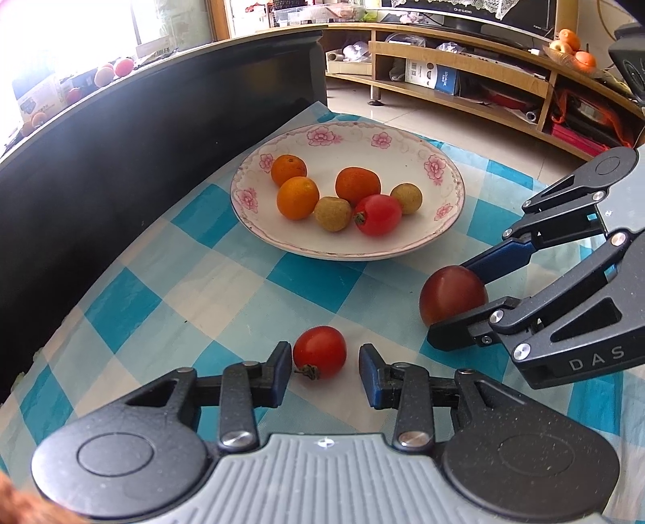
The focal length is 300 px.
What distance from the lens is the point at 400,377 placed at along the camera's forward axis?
105mm

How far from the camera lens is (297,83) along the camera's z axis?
30.5 centimetres

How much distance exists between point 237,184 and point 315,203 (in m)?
0.066

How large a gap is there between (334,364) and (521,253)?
11.8 centimetres

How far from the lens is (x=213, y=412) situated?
0.148 metres

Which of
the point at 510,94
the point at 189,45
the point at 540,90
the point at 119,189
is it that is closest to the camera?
the point at 119,189

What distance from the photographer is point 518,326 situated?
97 mm

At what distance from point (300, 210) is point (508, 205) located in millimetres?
193

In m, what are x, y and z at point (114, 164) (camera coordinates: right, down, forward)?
(-0.175, -0.096, 0.191)

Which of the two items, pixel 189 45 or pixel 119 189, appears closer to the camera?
pixel 119 189

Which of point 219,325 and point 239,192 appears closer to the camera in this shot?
point 219,325

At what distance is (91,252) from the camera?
206 millimetres

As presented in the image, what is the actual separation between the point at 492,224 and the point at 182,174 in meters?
0.285

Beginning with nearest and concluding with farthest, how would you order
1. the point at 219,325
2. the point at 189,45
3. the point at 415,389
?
1. the point at 415,389
2. the point at 219,325
3. the point at 189,45

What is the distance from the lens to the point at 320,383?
0.525ft

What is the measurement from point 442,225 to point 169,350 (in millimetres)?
196

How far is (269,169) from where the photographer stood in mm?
254

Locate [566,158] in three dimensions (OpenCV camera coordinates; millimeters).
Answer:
(1013, -508, 874)

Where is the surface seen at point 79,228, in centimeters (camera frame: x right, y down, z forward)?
(-20.7, -4.3, 18.8)

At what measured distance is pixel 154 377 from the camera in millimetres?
162

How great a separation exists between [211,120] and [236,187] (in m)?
0.098

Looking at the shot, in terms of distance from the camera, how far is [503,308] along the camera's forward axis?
0.110m

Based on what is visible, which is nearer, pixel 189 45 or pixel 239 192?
pixel 239 192
